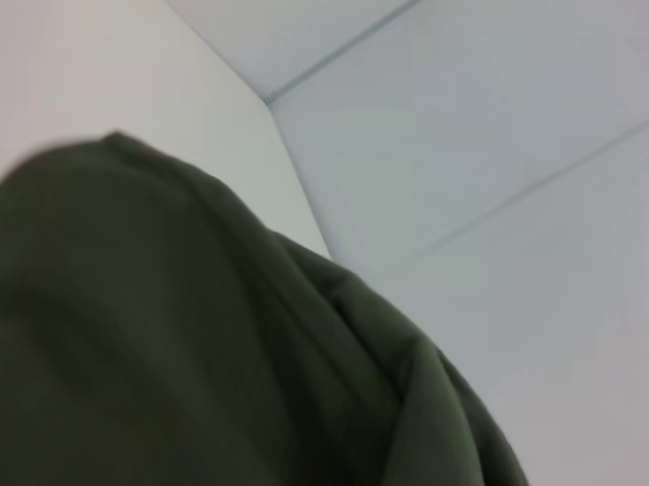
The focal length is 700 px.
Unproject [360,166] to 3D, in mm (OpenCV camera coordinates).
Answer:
(51, -110, 1006)

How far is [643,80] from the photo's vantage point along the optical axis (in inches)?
32.64

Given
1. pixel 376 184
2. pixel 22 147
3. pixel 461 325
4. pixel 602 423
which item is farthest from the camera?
pixel 376 184

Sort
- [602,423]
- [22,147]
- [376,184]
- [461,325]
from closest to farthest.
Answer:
[22,147]
[602,423]
[461,325]
[376,184]

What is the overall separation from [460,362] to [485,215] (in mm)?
186

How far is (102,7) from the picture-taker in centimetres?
71.1

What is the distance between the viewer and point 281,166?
100.1 centimetres

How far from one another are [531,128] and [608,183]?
12.4cm

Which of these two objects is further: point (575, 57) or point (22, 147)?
point (575, 57)

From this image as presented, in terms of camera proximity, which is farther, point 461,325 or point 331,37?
point 331,37

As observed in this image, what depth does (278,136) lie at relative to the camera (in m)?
1.08

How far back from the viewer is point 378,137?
100.6 centimetres

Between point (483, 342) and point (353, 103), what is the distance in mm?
421

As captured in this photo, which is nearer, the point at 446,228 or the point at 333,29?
the point at 446,228

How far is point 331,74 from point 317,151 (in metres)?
0.13

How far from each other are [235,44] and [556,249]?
53.1cm

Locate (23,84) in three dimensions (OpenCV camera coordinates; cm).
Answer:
(-21.0, -11.1, 49.7)

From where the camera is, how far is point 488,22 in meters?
0.97

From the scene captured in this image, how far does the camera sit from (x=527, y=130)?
887 mm

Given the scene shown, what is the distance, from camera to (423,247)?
35.95 inches

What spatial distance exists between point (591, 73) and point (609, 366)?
36.2 cm

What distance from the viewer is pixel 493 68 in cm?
94.4

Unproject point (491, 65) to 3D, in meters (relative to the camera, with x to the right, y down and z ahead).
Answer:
(0.225, -0.240, 0.947)
